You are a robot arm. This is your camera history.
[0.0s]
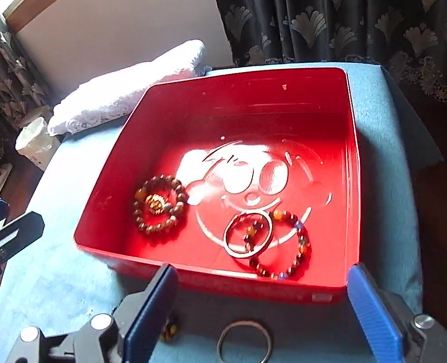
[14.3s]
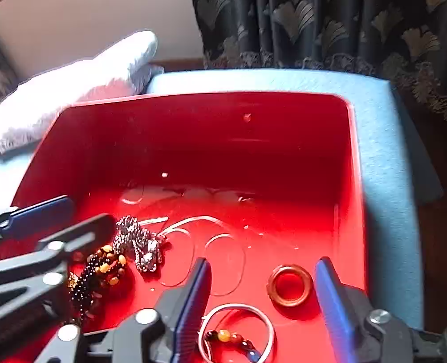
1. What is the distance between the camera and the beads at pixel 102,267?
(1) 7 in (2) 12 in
(1) 7 in
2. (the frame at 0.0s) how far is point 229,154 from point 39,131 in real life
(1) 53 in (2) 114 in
(1) 53 in
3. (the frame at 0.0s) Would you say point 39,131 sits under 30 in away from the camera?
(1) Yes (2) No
(2) No
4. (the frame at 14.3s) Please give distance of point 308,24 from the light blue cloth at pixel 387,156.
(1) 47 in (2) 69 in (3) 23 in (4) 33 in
(3) 23 in
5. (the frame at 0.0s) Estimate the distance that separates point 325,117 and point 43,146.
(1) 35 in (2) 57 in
(2) 57 in
